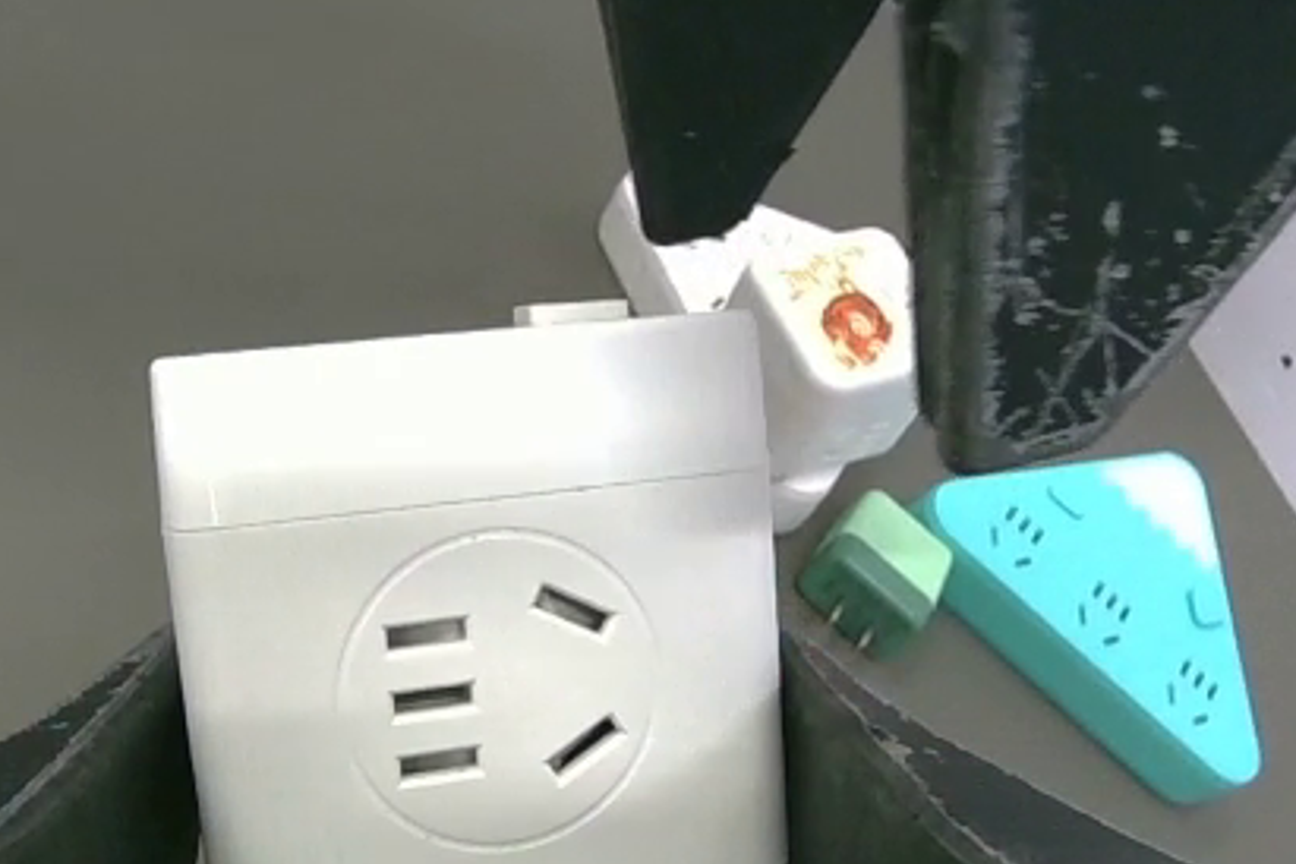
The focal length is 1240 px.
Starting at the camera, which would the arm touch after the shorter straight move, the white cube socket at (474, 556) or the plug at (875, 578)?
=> The white cube socket
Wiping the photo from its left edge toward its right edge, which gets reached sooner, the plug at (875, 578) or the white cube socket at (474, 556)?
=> The white cube socket
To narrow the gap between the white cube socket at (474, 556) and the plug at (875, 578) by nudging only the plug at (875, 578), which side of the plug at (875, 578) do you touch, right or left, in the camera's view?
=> Right
